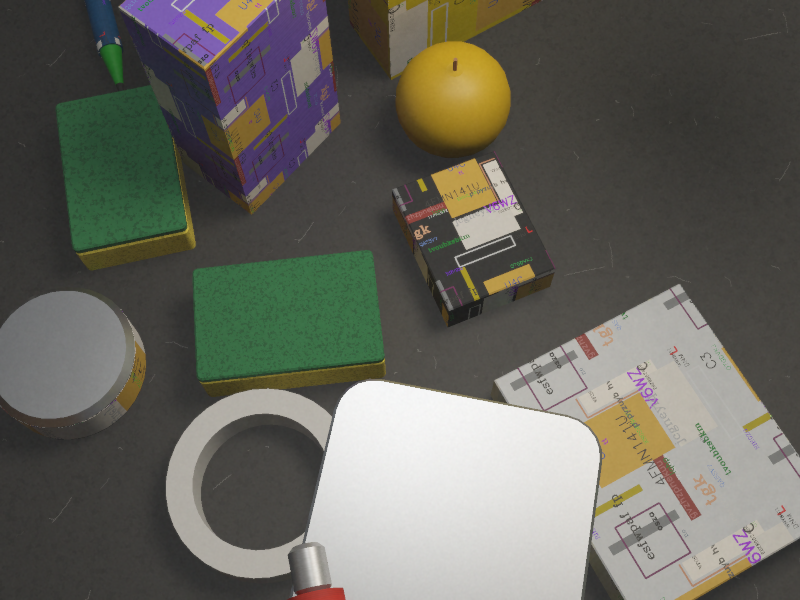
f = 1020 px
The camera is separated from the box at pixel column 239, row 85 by 54.2 centimetres.
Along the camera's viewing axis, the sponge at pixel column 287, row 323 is 58.7 centimetres out.
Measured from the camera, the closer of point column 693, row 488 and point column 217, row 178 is point column 693, row 488.
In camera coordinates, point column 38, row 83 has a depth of 69.2 centimetres.
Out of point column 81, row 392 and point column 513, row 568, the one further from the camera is point column 81, row 392.
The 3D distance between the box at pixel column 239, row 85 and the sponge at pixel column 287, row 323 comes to 13.6 centimetres.
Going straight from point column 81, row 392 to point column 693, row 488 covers 34.1 centimetres.
